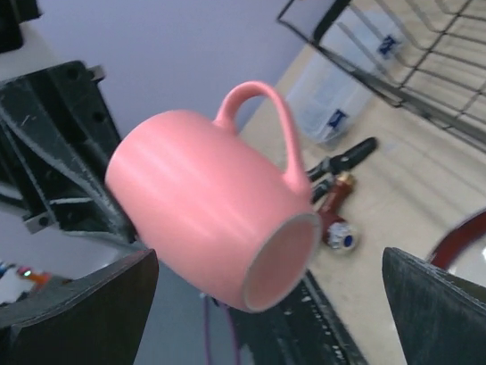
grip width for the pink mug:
9.1 cm
